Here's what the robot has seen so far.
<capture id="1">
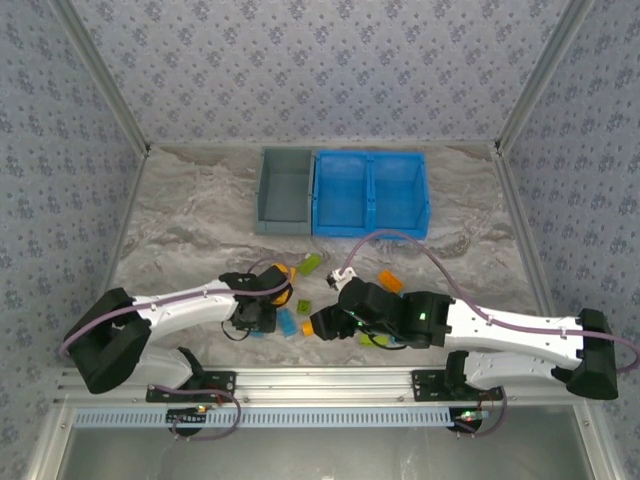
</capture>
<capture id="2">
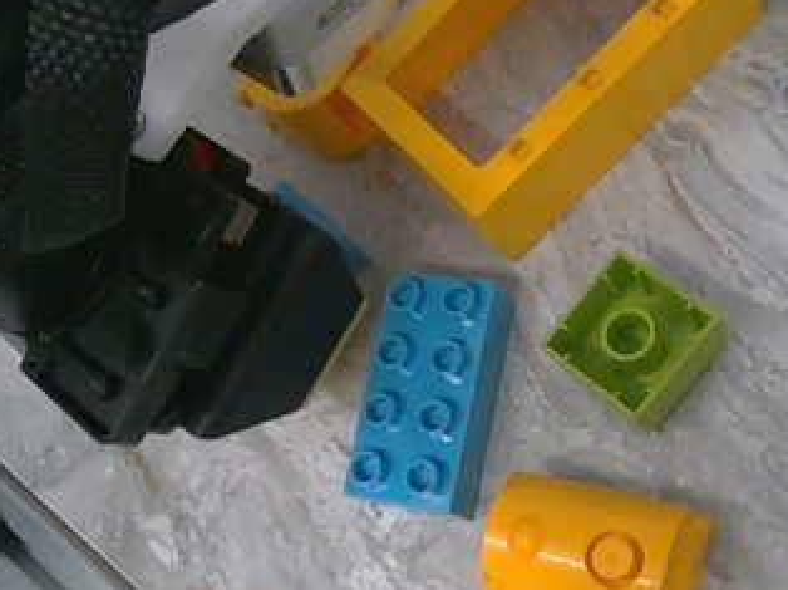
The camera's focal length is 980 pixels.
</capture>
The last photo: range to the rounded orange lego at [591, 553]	22.3 centimetres.
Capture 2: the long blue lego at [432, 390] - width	3.5 centimetres.
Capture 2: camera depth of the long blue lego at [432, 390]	26.0 centimetres.
